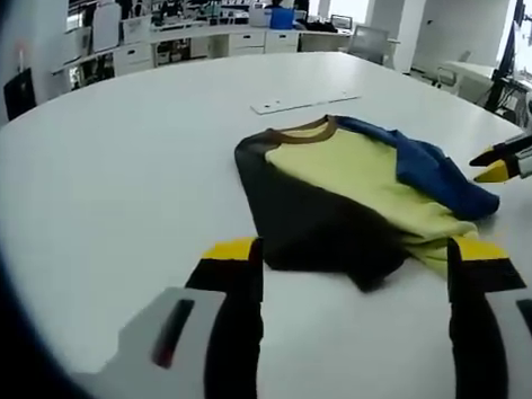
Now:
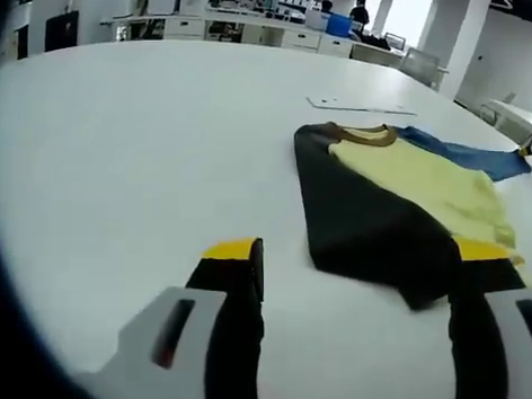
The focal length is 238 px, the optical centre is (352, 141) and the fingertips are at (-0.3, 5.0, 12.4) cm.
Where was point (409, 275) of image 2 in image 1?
[355, 260]
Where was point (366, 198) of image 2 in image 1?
[304, 197]
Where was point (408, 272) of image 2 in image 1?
[354, 257]
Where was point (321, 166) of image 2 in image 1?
[261, 174]
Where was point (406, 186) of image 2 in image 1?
[341, 179]
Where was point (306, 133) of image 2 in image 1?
[245, 146]
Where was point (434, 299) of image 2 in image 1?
[382, 279]
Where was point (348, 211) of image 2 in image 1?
[288, 212]
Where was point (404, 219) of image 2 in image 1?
[341, 212]
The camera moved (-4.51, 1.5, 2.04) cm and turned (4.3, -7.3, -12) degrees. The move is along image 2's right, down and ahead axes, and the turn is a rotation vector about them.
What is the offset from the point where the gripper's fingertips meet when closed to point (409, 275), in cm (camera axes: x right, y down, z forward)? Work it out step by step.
In image 1: (355, 260)
Lens distortion: too large to triangulate
Depth by eye ≈ 16.6 cm
Right of the camera ≈ 4.6 cm
Down from the camera ≈ 10.8 cm
From the fingertips = (right, down, depth) - fingertips = (4.6, 10.8, 16.6) - (-0.3, 5.0, 12.4) = (4.9, 5.8, 4.2) cm
If I closed now, would that point be between the fingertips? no
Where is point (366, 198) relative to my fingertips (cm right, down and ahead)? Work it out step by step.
In image 1: (304, 197)
Lens distortion: small
Corrected for the turn = (304, 197) rotated by (-4.3, 7.3, 12) degrees = (322, 207)
Shift in x = 322 - 366 = -44 px
Pixels from centre = 322 - 352 = -30 px
Depth = (focal length · move right - pixels from centre · move ahead) / shift = (238 · (-4.51) - (-30) · 2.04) / (-44) = (-1073.38 - (-61.2)) / (-44) = -1012.18 / (-44) = 23.0 cm
Right of the camera ≈ 1.4 cm
Down from the camera ≈ 5.7 cm
From the fingertips = (right, down, depth) - fingertips = (1.4, 5.7, 23.0) - (-0.3, 5.0, 12.4) = (1.7, 0.7, 10.6) cm
If I closed now, would that point be between the fingertips? no
